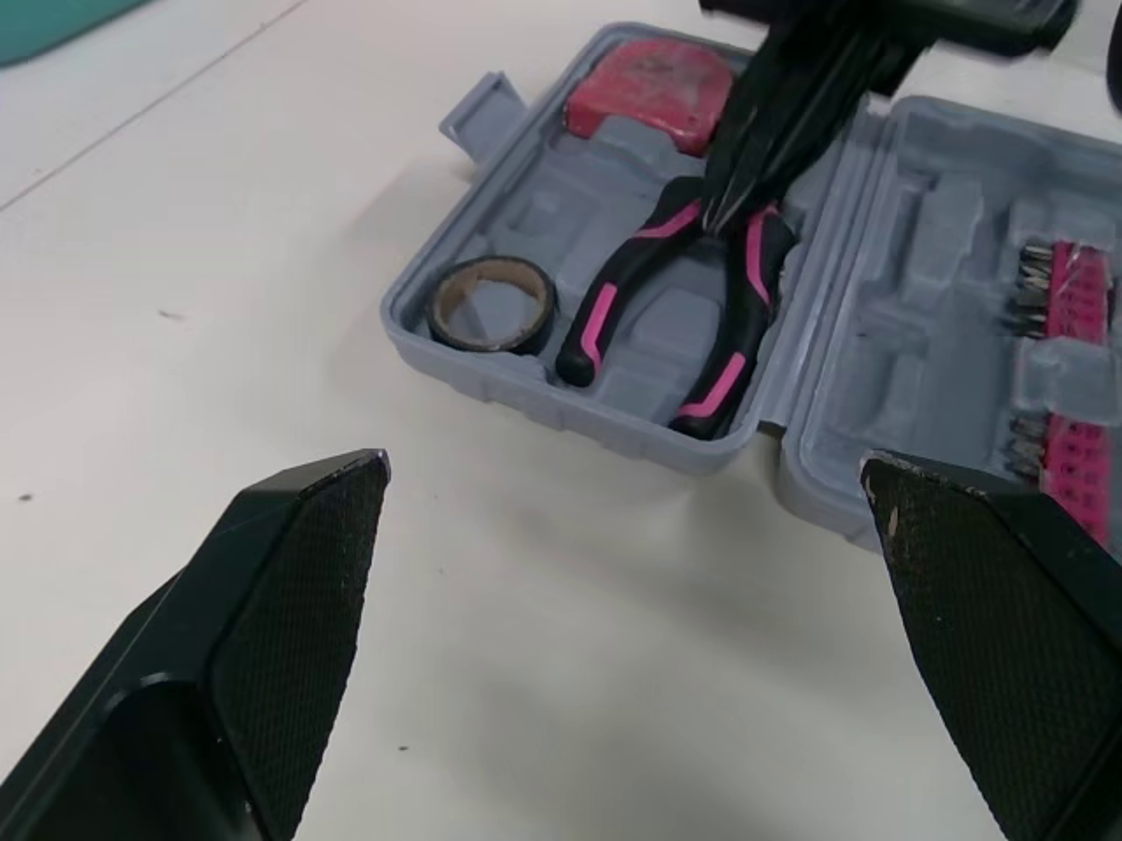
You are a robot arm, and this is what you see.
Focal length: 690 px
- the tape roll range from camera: 9 inches.
